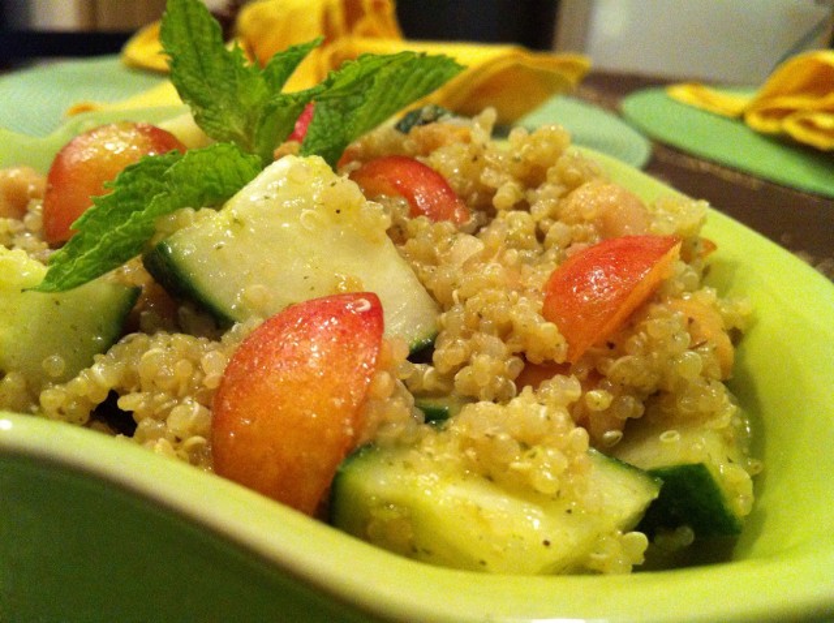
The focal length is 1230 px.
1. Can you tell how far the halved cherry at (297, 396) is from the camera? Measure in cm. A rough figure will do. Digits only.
12
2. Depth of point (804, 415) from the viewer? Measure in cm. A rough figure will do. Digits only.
14
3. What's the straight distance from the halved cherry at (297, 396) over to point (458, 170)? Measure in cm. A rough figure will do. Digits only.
6
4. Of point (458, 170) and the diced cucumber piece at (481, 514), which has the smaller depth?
diced cucumber piece at (481, 514)
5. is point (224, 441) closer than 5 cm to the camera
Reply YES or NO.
NO.
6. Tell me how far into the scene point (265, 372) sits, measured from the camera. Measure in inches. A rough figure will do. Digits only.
5
